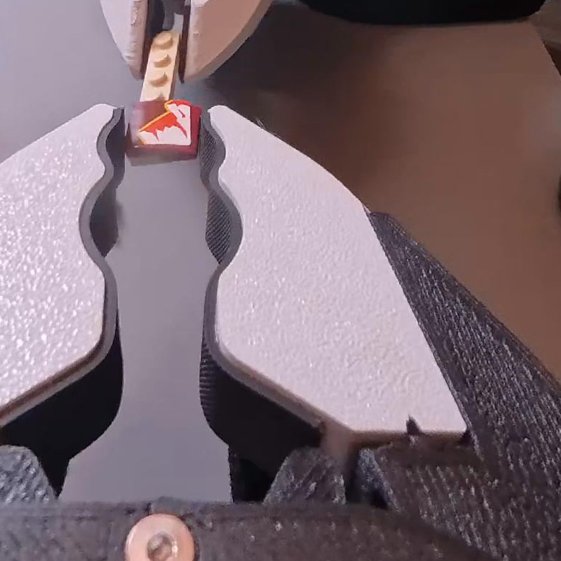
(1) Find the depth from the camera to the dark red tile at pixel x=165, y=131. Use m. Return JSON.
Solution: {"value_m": 0.128}
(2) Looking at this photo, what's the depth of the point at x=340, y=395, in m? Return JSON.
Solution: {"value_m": 0.074}
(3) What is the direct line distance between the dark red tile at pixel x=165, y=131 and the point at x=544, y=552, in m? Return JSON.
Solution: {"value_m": 0.098}
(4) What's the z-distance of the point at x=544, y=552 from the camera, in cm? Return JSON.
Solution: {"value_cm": 6.6}
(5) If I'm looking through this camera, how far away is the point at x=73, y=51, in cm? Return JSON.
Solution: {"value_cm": 22.9}
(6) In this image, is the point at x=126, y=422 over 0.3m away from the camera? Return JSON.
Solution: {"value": false}
